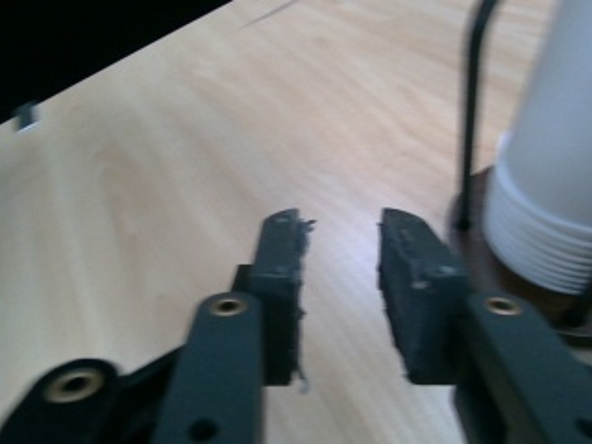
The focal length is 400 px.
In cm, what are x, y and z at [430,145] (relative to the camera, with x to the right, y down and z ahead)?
(8.8, -5.1, 26.2)

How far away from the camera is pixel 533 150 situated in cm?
14.3

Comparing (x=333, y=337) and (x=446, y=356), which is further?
(x=333, y=337)

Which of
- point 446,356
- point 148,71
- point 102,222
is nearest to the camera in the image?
point 446,356

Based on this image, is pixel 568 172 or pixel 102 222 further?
pixel 102 222

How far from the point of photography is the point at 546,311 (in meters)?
0.171

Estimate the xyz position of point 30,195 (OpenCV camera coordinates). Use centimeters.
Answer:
(-22.1, -2.2, 33.9)

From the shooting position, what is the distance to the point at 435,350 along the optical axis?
7.8 cm

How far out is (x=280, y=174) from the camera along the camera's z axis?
0.919 feet

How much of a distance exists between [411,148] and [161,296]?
18.3 centimetres

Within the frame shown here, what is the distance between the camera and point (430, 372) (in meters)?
0.080

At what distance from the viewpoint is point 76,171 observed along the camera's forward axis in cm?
34.4

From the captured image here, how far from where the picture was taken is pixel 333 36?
373 mm

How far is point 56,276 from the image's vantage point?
0.275 meters

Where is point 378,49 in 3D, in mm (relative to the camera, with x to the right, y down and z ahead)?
(71, -149, 343)

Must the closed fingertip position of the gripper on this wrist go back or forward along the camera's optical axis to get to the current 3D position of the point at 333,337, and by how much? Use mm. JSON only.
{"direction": "forward", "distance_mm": 89}

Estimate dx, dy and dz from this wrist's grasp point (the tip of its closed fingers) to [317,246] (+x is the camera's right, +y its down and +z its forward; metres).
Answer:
(0.000, 0.008, 0.124)

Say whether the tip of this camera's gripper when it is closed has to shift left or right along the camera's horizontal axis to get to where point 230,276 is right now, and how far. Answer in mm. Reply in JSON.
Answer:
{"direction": "left", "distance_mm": 51}

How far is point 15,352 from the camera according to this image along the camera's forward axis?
246 mm

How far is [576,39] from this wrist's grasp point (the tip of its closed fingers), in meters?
0.091

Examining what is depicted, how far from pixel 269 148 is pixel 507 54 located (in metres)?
0.194

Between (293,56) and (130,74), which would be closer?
(293,56)

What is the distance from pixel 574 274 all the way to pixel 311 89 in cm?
23.7

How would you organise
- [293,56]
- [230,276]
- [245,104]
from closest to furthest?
[230,276] → [245,104] → [293,56]

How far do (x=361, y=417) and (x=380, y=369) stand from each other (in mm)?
23

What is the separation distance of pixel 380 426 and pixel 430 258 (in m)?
0.123
